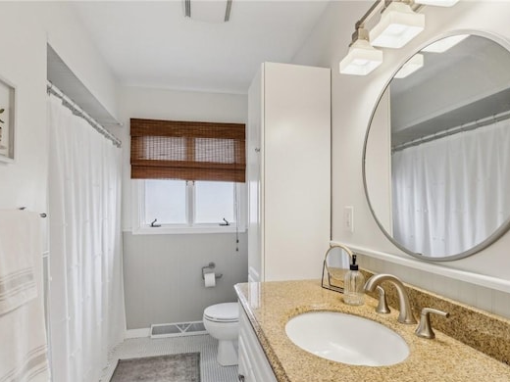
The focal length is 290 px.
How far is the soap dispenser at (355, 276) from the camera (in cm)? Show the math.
Edge pixels: (354, 254), (353, 305)
Physical size ≈ 20.6 cm
Size in the image = sqrt((354 - 353)^2 + (305 - 254)^2) = 51 px
Distance = focal length * physical size / size in the image = 290 * 20.6 / 51 = 117.1 cm
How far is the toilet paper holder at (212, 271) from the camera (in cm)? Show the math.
Edge pixels: (201, 274), (222, 274)
Physical size ≈ 21.7 cm
Size in the image = 222 - 201 = 21 px
Distance = focal length * physical size / size in the image = 290 * 21.7 / 21 = 299.7 cm
